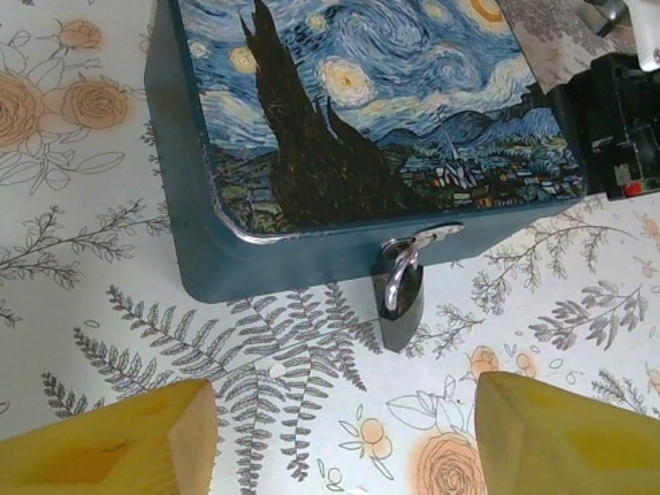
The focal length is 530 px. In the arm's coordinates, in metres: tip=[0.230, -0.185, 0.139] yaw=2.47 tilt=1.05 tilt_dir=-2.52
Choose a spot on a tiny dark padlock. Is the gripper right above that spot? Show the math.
Tiny dark padlock: pixel (398, 292)
Where the gripper would land: (203, 464)
Gap right in the image ≈ 0.066 m
Gap up in the image ≈ 0.064 m
Image right, in the arm's axes = (cos(yaw), sin(yaw)) = (cos(2.47), sin(2.47)) = (-0.783, 0.622)
Image up, in the arm's axes = (-sin(yaw), cos(yaw)) = (-0.622, -0.783)
Move = gap right × image right + gap up × image up = 0.066 × (-0.783, 0.622) + 0.064 × (-0.622, -0.783) = (-0.091, -0.009) m
Target = tip + move = (0.230, -0.185) + (-0.091, -0.009) = (0.139, -0.194) m
Distance to move = √((-0.091)² + (-0.009)²) = 0.091 m
Lined up (within 0.02 m)? 0.091 ≥ 0.02, so no
